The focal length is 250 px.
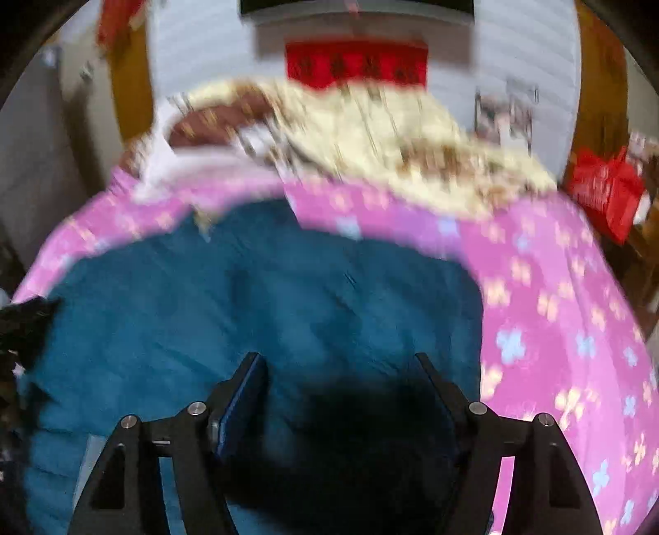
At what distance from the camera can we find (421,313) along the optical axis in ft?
0.61

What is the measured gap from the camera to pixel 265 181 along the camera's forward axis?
0.51 meters

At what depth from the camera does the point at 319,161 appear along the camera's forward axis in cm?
49.2

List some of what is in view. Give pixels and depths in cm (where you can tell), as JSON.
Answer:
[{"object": "red bag", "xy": [605, 193]}, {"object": "jacket", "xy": [246, 304], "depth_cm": 21.3}]

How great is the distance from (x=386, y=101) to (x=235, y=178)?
52.3 cm

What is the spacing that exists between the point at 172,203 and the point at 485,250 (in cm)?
62.7

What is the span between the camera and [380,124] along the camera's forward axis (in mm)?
604

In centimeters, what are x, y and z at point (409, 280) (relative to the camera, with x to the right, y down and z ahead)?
(6.7, -0.9, 21.2)

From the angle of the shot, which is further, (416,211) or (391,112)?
(391,112)

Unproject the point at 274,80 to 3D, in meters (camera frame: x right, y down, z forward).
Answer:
(-0.213, -0.779, 0.677)

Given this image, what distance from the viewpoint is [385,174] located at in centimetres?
52.7

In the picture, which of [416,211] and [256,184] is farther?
[256,184]

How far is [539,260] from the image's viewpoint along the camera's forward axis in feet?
0.99

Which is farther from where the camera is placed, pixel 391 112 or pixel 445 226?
pixel 391 112

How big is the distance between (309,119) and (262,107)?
18.4 cm

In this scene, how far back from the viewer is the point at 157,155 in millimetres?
490

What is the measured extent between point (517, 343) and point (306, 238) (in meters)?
0.25

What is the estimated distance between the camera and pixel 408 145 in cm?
58.3
